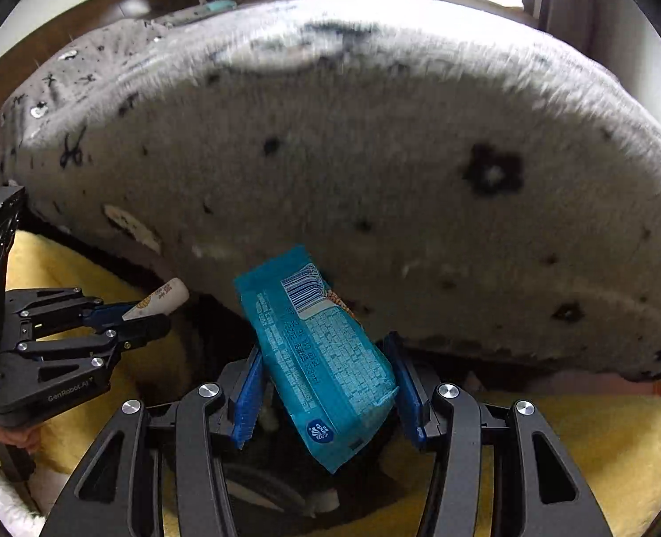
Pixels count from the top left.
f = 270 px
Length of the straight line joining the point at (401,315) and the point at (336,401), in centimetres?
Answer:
11.7 centimetres
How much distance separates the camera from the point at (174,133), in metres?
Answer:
0.129 metres
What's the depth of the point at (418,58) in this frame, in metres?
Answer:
0.095 metres
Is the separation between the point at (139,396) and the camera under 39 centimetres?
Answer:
yes
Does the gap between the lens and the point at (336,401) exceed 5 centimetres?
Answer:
yes
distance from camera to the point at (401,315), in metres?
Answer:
0.192 metres
